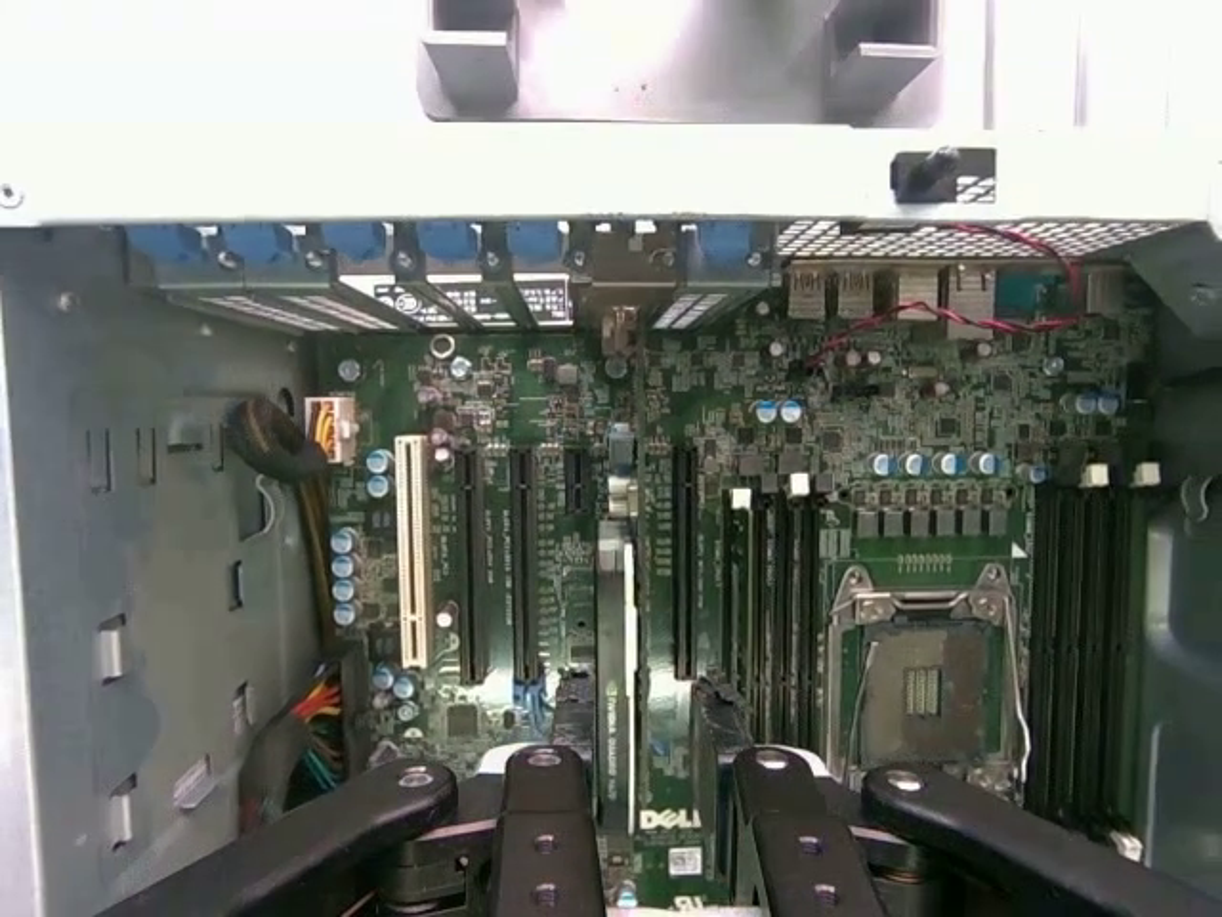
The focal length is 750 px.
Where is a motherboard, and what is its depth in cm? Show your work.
Location: (770, 507)
Edges: (352, 640), (1035, 564)
Span in pixels = sqrt((1035 - 352)**2 + (640 - 564)**2) = 687 px
Real span ~ 26.9 cm
Distance from the camera = focal length * real span / span in pixels = 750 * 26.9 / 687 = 29.4 cm
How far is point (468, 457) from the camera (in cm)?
27.9
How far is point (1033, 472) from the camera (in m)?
0.286
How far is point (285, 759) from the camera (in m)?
0.231
